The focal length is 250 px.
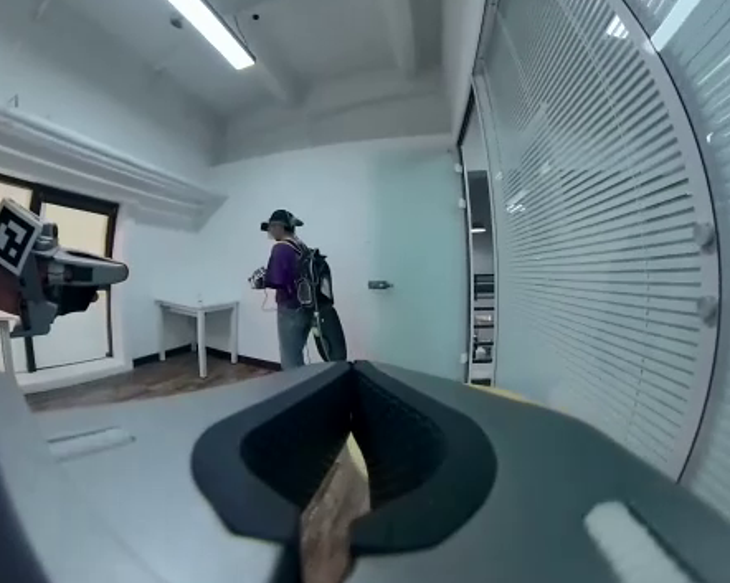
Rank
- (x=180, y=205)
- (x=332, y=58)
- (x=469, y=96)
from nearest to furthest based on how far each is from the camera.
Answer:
(x=469, y=96)
(x=332, y=58)
(x=180, y=205)

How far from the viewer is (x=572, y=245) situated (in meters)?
0.622

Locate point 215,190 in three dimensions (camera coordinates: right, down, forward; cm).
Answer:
(-180.5, -115.3, 252.9)

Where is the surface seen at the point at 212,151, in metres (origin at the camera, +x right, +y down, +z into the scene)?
(-2.117, -1.856, 2.712)

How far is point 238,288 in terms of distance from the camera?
279.6 cm

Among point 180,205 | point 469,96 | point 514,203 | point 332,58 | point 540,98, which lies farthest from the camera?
point 180,205

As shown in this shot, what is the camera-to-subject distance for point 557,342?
73.1 centimetres

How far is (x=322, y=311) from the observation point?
1830 mm

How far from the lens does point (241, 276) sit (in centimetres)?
277.0

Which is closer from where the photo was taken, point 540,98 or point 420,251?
point 540,98

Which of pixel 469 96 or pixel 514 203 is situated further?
pixel 469 96

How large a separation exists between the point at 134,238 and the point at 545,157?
3440 mm

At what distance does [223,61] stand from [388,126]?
1.996 m

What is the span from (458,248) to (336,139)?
5.687 ft

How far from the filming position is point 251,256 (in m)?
2.709

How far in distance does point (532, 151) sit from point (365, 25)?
7.291 feet

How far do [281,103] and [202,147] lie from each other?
48.46 inches

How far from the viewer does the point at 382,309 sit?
2408 mm

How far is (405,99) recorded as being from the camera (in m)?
2.167

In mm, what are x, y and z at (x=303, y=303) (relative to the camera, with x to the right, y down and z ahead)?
(-419, 85, 1687)

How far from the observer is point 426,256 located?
7.411ft

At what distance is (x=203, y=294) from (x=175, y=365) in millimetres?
959
